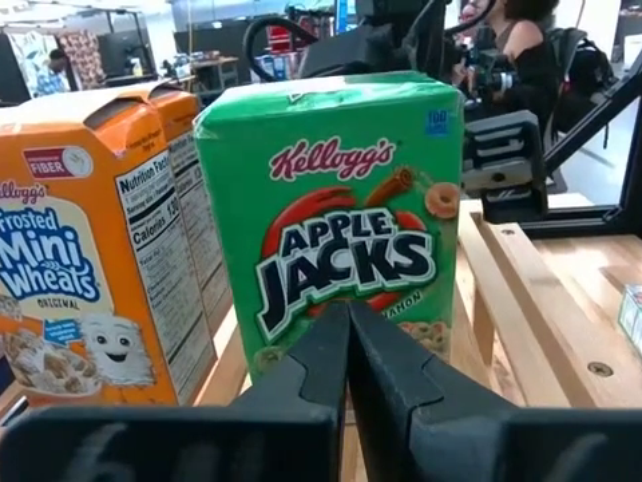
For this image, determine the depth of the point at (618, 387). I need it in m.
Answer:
The depth is 0.169m.
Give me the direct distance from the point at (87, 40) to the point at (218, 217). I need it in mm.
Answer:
About 5781mm.
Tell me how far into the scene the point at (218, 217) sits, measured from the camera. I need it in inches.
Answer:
It's 5.3in away.
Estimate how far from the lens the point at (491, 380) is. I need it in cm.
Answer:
18.7cm from the camera.
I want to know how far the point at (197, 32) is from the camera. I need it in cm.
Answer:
Its depth is about 525.7cm.
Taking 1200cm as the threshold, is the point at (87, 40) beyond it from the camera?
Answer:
no
